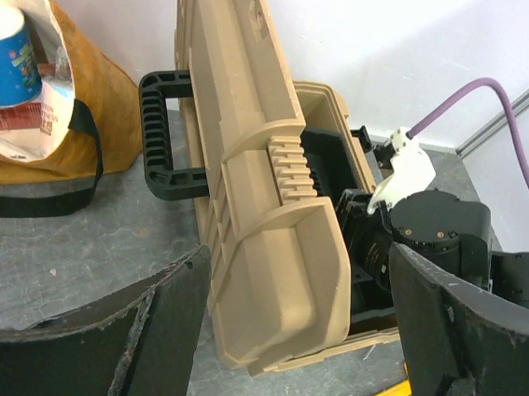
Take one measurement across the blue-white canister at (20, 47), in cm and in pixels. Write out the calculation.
Real span ≈ 12.0 cm
Endpoints: (20, 11), (20, 102)
Span in the image = 102 - 11 = 91 px
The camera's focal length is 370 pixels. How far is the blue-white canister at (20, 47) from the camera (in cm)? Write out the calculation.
Distance = focal length * real span / span in the image = 370 * 12.0 / 91 = 48.8 cm
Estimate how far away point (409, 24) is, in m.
0.680
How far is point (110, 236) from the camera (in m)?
0.550
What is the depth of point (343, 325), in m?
0.185
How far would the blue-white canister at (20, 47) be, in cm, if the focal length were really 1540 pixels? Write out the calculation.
Distance = focal length * real span / span in the image = 1540 * 12.0 / 91 = 203.1 cm
